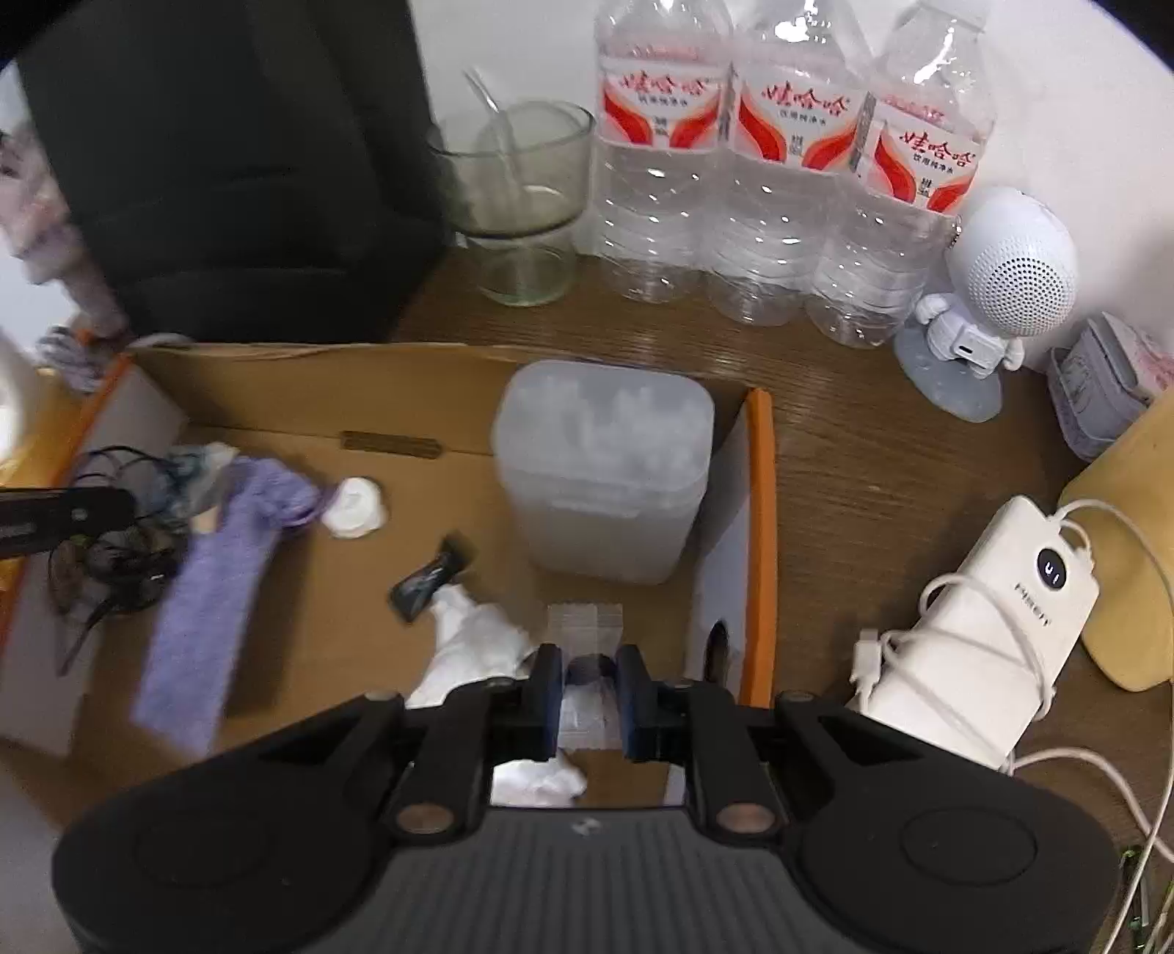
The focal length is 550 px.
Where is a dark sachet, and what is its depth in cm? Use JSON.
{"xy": [425, 577], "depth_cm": 21.8}
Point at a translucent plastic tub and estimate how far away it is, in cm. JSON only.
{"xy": [600, 470], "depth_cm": 16.3}
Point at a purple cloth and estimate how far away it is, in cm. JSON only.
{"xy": [219, 574], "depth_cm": 20.3}
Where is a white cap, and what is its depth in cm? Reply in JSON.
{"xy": [356, 505], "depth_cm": 23.1}
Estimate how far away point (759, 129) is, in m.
0.18
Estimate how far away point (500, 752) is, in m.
0.09
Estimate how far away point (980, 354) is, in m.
0.24
